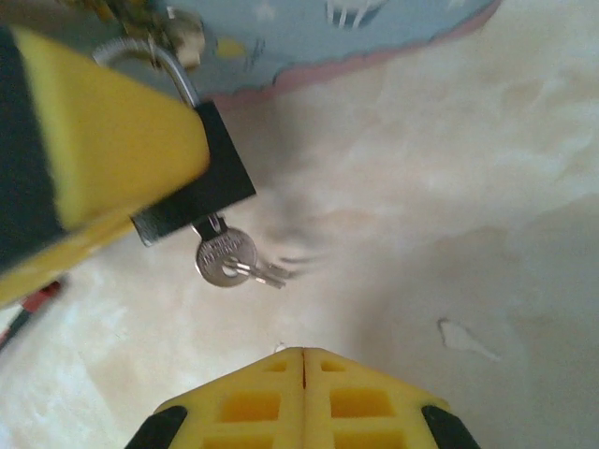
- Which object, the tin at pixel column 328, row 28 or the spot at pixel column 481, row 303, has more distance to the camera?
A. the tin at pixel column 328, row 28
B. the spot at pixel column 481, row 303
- A. the tin at pixel column 328, row 28
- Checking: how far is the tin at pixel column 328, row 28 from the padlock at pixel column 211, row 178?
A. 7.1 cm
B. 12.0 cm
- A. 7.1 cm
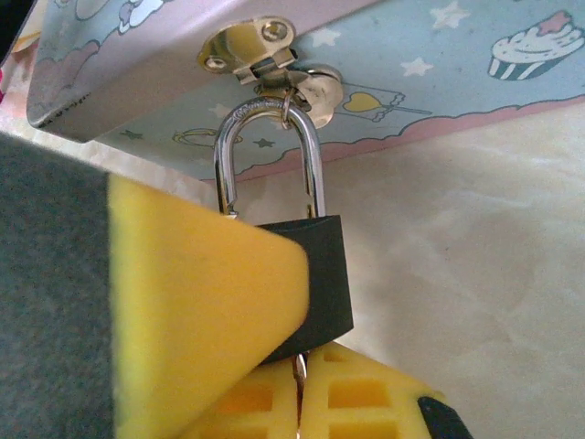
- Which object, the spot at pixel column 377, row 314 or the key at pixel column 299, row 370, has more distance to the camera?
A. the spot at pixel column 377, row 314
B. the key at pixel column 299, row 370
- A. the spot at pixel column 377, row 314
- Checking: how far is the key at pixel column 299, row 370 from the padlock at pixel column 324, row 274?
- 2.1 cm
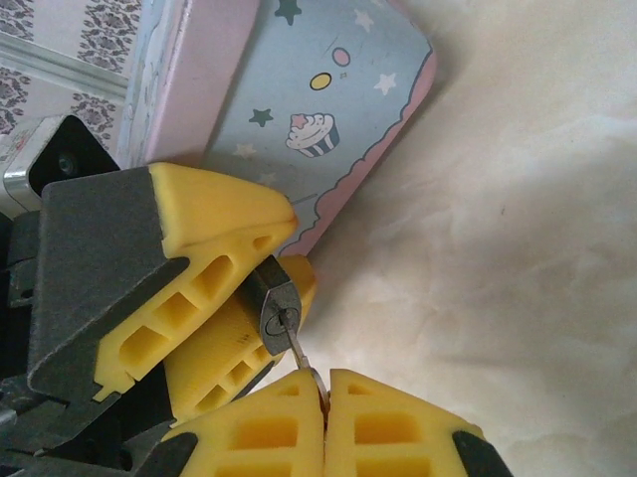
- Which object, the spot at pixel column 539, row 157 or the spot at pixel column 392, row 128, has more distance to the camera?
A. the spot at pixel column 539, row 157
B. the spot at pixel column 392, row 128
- B. the spot at pixel column 392, row 128
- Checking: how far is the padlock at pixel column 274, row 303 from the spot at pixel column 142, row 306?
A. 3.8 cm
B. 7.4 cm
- A. 3.8 cm
